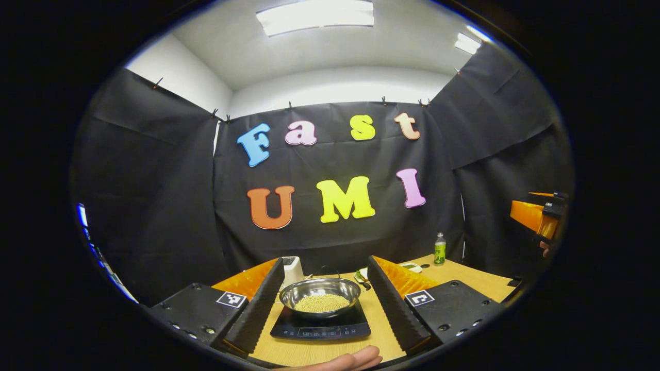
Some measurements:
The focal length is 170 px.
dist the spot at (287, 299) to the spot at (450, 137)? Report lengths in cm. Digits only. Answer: 148.8
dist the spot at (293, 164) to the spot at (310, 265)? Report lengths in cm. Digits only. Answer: 74.0
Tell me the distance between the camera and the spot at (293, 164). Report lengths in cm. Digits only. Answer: 106.8
